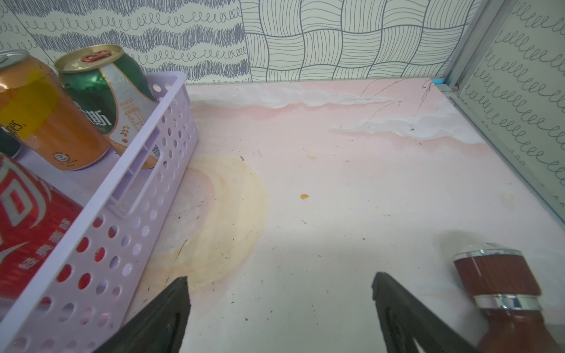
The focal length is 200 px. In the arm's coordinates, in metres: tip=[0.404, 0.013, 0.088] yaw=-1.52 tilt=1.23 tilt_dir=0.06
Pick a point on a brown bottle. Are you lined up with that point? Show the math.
Brown bottle: pixel (501, 284)
Going straight down, the gripper lands at: (284, 317)
Error right in the picture ≈ 0.140 m
Error up in the picture ≈ 0.010 m
Picture right, in the arm's axes = (cos(yaw), sin(yaw)) = (cos(-1.52), sin(-1.52)) = (0.051, -0.999)
Picture up, in the arm's axes = (-sin(yaw), cos(yaw)) = (0.999, 0.051)
Move = error right · picture right + error up · picture up = 0.140 · (0.051, -0.999) + 0.010 · (0.999, 0.051) = (0.017, -0.139) m
New position = tip + move = (0.404, 0.013) + (0.017, -0.139) = (0.421, -0.126) m
Distance to move = √(0.017² + (-0.139)²) = 0.140 m
Lined up (within 0.02 m)? 0.140 ≥ 0.02, so no
